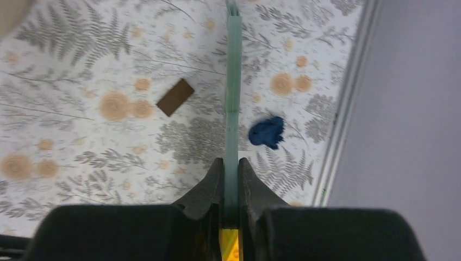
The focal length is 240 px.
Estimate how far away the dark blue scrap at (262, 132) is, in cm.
41.6
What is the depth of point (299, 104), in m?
0.424
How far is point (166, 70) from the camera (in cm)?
37.8
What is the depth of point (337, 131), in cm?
45.0
